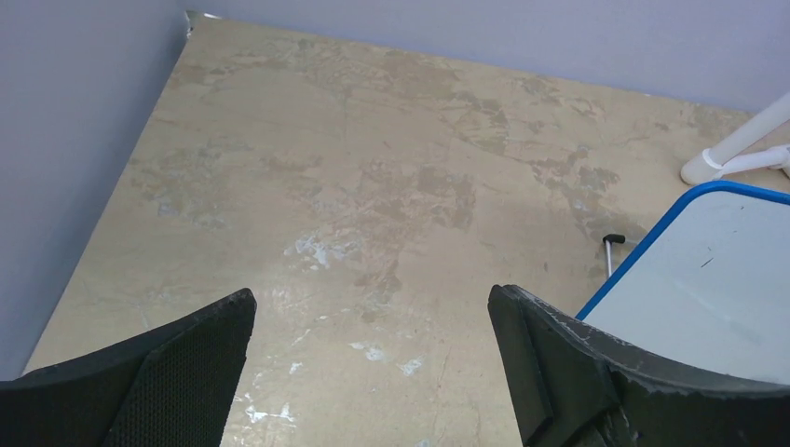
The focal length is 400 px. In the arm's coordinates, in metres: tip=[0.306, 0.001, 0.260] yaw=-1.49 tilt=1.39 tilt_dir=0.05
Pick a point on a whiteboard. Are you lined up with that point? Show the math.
Whiteboard: pixel (692, 302)
Where the gripper would land if lowered vertically: (350, 396)
Gap right in the picture ≈ 0.271 m
Gap up in the picture ≈ 0.059 m
Picture right, in the arm's axes = (cos(yaw), sin(yaw)) = (cos(-1.49), sin(-1.49)) = (0.081, -0.997)
Picture up, in the arm's axes = (-sin(yaw), cos(yaw)) = (0.997, 0.081)
Move = gap right × picture right + gap up × picture up = 0.271 × (0.081, -0.997) + 0.059 × (0.997, 0.081) = (0.081, -0.265) m
Target = tip + move = (0.306, 0.001) + (0.081, -0.265) = (0.387, -0.264) m
Length of the move = √(0.081² + (-0.265)²) = 0.277 m
Lined up (within 0.02 m)? 0.277 ≥ 0.02, so no
